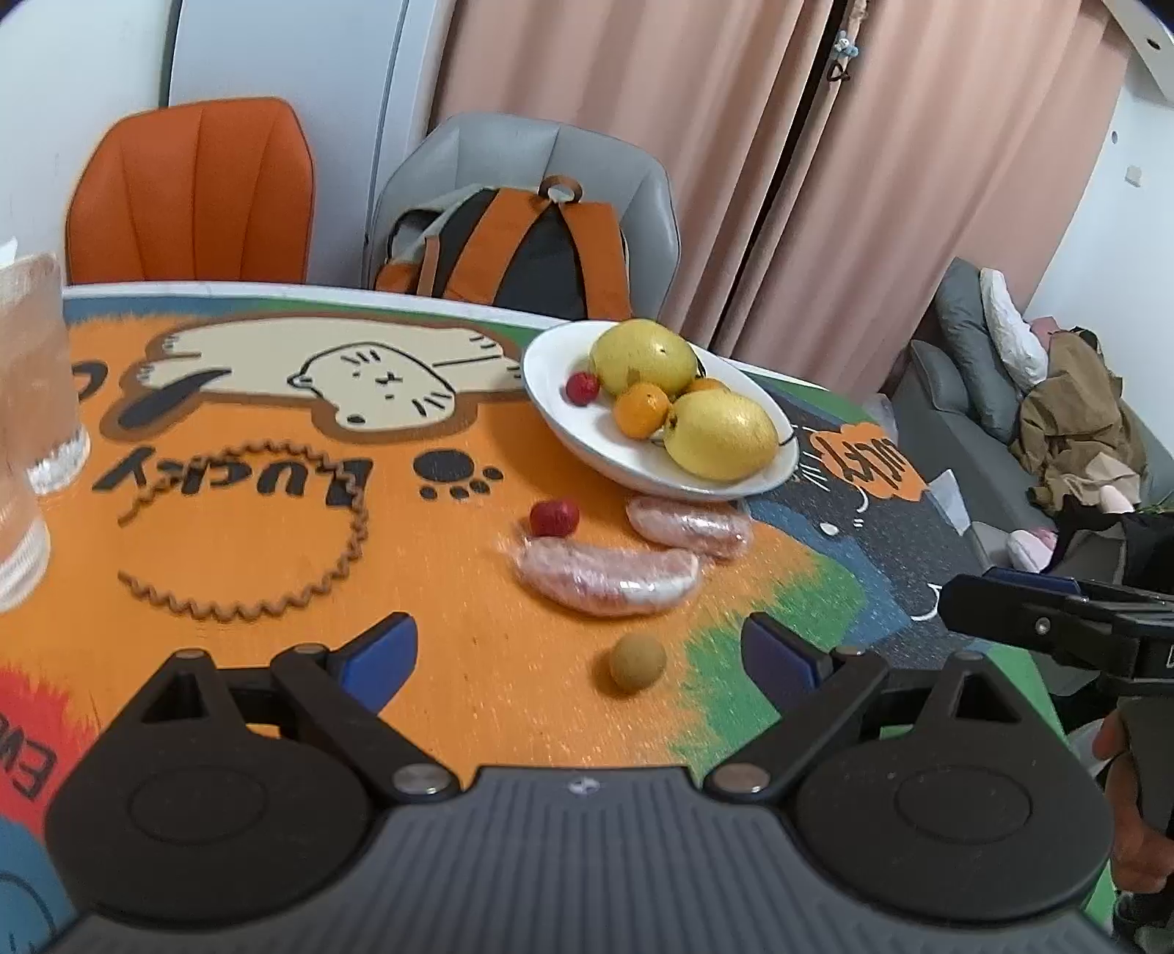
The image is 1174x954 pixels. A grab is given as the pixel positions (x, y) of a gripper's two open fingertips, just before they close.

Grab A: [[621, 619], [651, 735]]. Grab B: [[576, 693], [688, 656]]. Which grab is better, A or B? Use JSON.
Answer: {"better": "B", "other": "blocked"}

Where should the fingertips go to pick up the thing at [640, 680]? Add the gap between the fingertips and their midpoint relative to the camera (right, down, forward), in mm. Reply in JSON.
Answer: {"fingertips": [[591, 642], [672, 696]], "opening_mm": 47, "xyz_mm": [24, 86, 248]}

